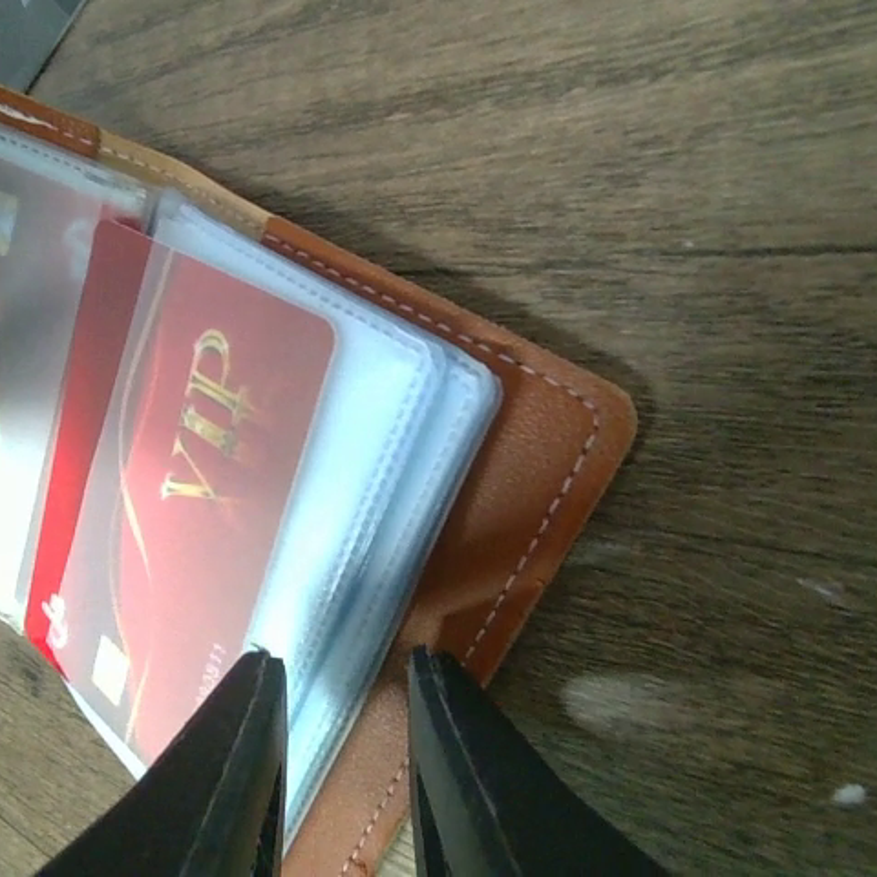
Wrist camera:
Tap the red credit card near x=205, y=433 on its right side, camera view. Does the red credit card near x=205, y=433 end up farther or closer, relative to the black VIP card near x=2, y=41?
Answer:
closer
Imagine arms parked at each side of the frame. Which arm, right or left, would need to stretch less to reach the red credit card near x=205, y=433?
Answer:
left
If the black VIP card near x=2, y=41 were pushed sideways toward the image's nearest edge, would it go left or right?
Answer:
left
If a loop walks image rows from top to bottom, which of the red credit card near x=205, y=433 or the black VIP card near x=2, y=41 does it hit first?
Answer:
the black VIP card
